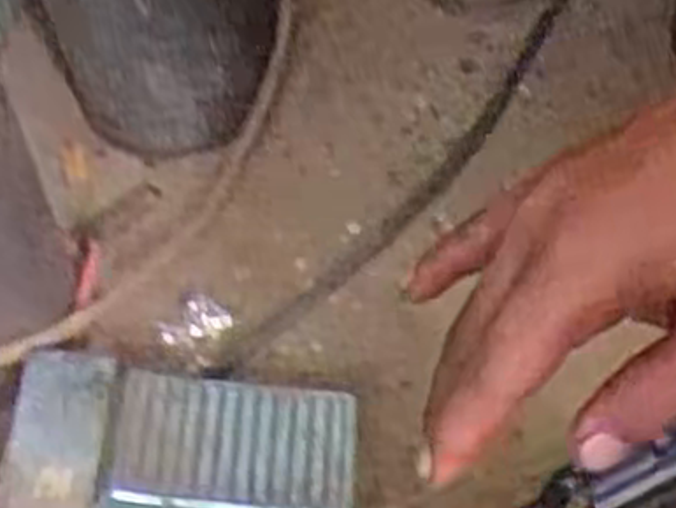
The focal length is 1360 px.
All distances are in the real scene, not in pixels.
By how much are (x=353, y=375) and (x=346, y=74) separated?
22.1cm

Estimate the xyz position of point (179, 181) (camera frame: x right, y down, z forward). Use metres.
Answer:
(-0.091, -0.042, 0.793)

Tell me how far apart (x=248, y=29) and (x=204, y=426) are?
220mm

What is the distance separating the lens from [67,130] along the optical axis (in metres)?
0.84

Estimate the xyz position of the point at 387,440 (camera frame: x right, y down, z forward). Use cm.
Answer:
(2.4, 9.0, 65.9)

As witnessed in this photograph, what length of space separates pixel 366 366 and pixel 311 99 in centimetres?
16.2

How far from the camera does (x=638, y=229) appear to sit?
1.156 feet

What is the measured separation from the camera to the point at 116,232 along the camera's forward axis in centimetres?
76.7

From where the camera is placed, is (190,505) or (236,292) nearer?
(190,505)

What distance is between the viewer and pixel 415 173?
0.78m

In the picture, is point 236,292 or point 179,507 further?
point 236,292

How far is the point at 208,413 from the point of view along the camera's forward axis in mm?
612

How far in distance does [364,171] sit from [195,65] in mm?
111

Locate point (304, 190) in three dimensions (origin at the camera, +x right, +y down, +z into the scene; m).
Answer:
(-0.018, -0.035, 0.758)

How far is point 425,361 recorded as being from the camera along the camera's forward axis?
673 mm

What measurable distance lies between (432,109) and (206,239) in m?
0.16

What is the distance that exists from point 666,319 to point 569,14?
491mm

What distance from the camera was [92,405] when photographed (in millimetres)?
610

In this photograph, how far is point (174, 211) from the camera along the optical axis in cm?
77.5

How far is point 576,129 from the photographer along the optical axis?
2.599ft
